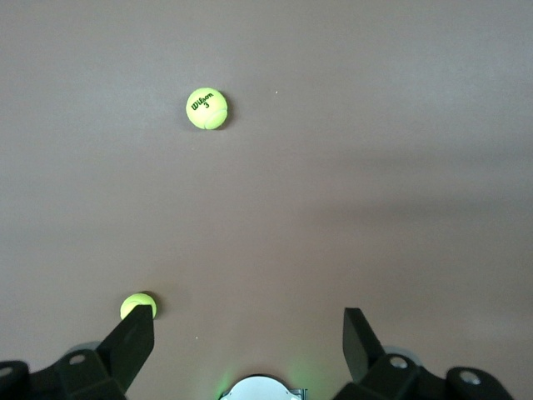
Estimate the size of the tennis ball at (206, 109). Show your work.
True span ≈ 6.5 cm
Opposite edges: (206, 87), (206, 128)
Span in pixels = 128 - 87 = 41 px
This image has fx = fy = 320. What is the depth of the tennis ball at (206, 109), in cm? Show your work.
Depth = focal length × true span / span in pixels = 320 × 6.5 / 41 = 50.7 cm
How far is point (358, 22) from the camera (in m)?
0.54
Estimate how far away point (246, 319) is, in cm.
67.9
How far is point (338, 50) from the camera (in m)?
0.55
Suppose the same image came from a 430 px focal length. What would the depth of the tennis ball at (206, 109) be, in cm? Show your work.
Depth = focal length × true span / span in pixels = 430 × 6.5 / 41 = 68.2 cm
